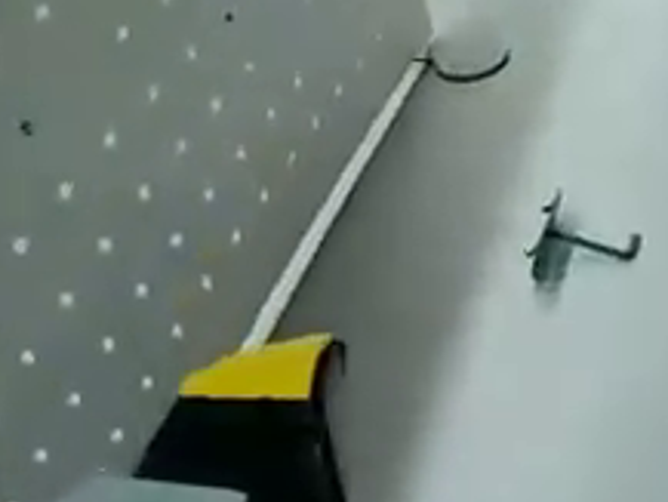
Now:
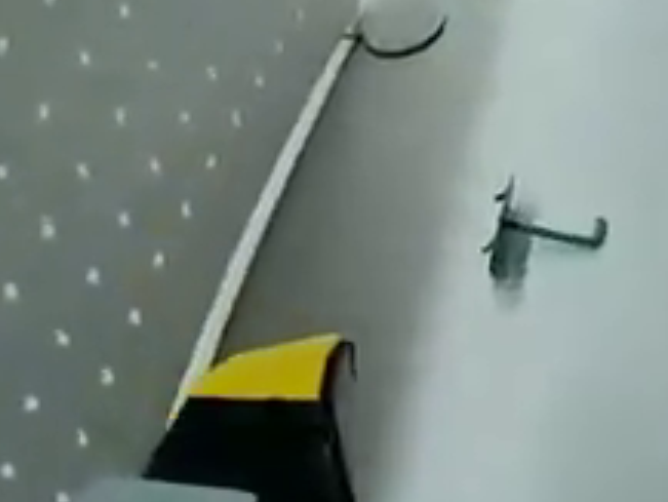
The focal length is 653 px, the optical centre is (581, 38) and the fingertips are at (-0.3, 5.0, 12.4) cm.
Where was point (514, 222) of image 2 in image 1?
[557, 232]
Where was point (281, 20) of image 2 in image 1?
[362, 40]
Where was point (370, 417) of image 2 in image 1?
[393, 420]
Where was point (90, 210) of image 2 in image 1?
[147, 228]
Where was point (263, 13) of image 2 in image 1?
[346, 33]
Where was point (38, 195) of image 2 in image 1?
[99, 211]
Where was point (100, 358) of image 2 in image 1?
[142, 366]
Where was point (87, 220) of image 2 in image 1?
[143, 237]
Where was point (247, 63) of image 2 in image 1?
[329, 75]
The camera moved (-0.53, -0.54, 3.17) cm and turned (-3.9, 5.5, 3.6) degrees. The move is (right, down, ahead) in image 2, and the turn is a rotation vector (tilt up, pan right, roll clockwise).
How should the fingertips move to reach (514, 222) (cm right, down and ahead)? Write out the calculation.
Match in image 1: (557, 232)
Lens distortion: small
Corrected for the turn = (557, 232) rotated by (3.9, -5.5, -3.6) degrees = (506, 189)
Disparity in y = 189 - 222 = -33 px
Pixels from centre = 189 - 38 = 151 px
Depth = (focal length * move down - pixels from centre * move ahead) / disparity = (653 * (-0.54) - 151 * 3.17) / (-33) = (-352.62 - 478.67) / (-33) = -831.29 / (-33) = 25.2 cm
Right of the camera: about -2.7 cm
Down from the camera: about 7.3 cm
From the fingertips = (right, down, depth) - fingertips = (-2.7, 7.3, 25.2) - (-0.3, 5.0, 12.4) = (-2.4, 2.3, 12.8) cm
Between the fingers? no
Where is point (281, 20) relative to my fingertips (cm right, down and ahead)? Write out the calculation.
Match in image 1: (362, 40)
Lens distortion: too large to triangulate
Estimated depth: about 30.2 cm
Right of the camera: about -15.0 cm
Down from the camera: about -0.9 cm
From the fingertips = (right, down, depth) - fingertips = (-15.0, -0.9, 30.2) - (-0.3, 5.0, 12.4) = (-14.7, -5.9, 17.8) cm
Between the fingers? no
